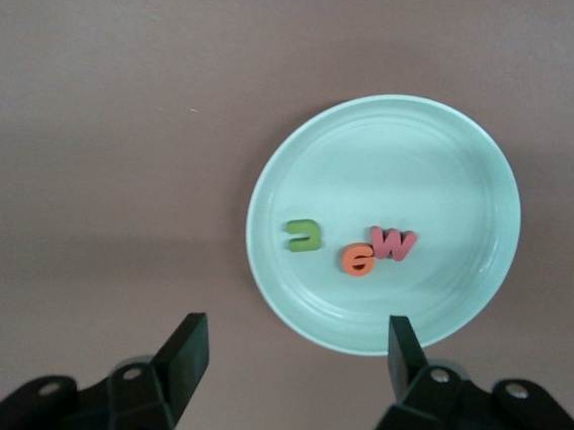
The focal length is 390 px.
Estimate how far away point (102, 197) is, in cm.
28.8
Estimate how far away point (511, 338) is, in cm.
34.0
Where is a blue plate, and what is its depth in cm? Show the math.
Pixel: (399, 162)
Opposite edges: (248, 253), (517, 194)
Size in the image = sqrt((517 - 248)**2 + (253 - 194)**2) = 275 px
Physical size ~ 19.7 cm
Distance = focal length * physical size / size in the image = 390 * 19.7 / 275 = 27.9 cm
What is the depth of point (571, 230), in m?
0.318
